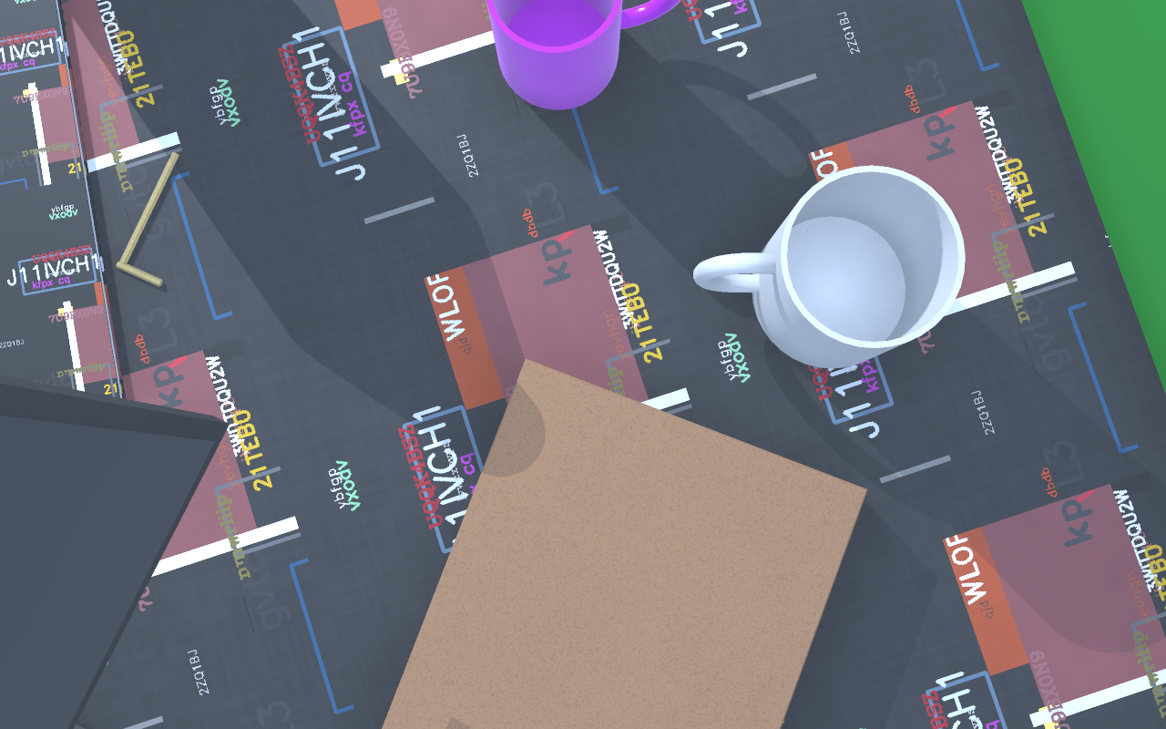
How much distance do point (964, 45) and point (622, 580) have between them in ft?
1.153

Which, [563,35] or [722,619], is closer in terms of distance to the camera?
[722,619]

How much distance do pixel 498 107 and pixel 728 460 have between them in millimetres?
233

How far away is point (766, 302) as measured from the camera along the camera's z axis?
0.709 m

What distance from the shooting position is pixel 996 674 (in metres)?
0.736

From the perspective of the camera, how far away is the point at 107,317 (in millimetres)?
745

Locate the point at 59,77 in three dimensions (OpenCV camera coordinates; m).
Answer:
(-0.287, -0.157, 0.756)

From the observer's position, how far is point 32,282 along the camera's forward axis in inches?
29.38

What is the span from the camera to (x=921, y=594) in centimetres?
74.0

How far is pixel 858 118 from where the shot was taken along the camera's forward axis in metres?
0.763

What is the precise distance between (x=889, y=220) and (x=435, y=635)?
31.8cm

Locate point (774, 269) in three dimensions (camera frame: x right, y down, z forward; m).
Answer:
(0.092, -0.046, 0.661)

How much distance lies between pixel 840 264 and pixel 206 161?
1.160ft

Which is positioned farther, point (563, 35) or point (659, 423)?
point (563, 35)

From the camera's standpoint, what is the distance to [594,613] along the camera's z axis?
2.307 feet

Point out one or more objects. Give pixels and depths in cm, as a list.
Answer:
- mug (851,268): 75.2 cm

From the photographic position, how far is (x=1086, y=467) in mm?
746

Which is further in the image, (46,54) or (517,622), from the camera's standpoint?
(46,54)
